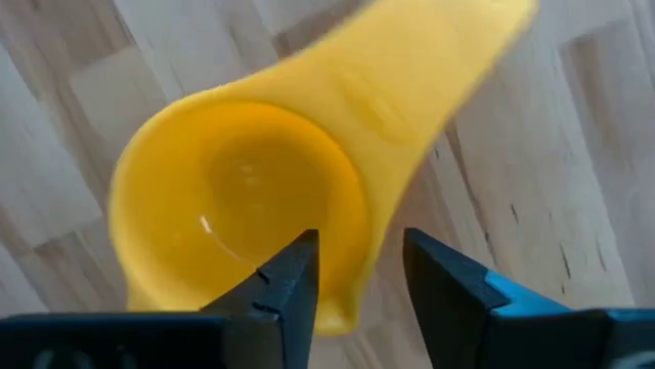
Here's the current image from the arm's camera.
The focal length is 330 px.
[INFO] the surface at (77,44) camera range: 12 cm
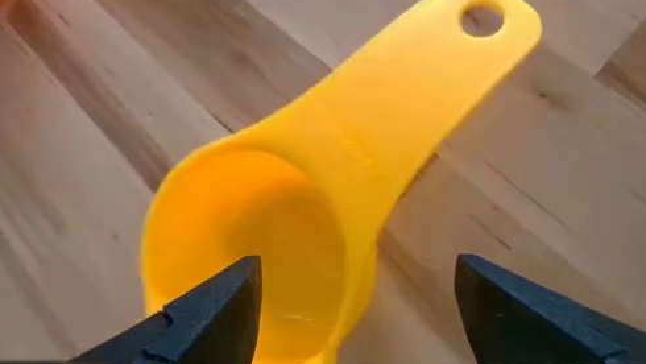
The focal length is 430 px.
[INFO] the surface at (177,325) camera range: 7 cm
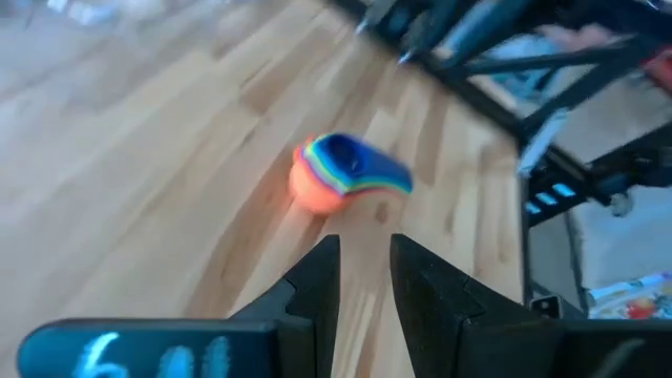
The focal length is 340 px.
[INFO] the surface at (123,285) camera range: 27 cm
